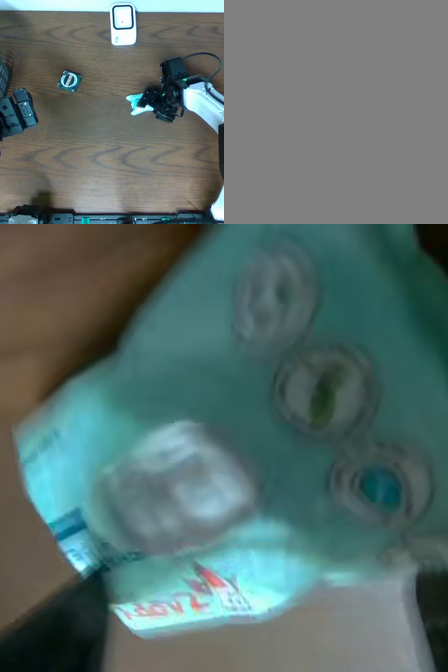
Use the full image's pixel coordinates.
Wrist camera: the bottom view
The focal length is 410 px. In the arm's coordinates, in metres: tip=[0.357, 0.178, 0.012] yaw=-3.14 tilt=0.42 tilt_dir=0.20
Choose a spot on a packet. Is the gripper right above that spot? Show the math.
Packet: at (279, 436)
Spot straight below the gripper: (249, 594)
Error right in the picture ≈ 0.004 m
Error up in the picture ≈ 0.041 m
Picture right, in the arm's axes = (cos(yaw), sin(yaw)) = (cos(-3.14), sin(-3.14)) = (-1.000, -0.002)
Picture up, in the arm's axes = (-sin(yaw), cos(yaw)) = (0.002, -1.000)
Move = error right · picture right + error up · picture up = 0.004 · (-1.000, -0.002) + 0.041 · (0.002, -1.000) = (-0.004, -0.041) m
Target = tip + move = (0.357, 0.178) + (-0.004, -0.041) = (0.353, 0.137) m
Length of the move = √((-0.004)² + (-0.041)²) = 0.041 m
Lined up (within 0.02 m)? 0.041 ≥ 0.02, so no
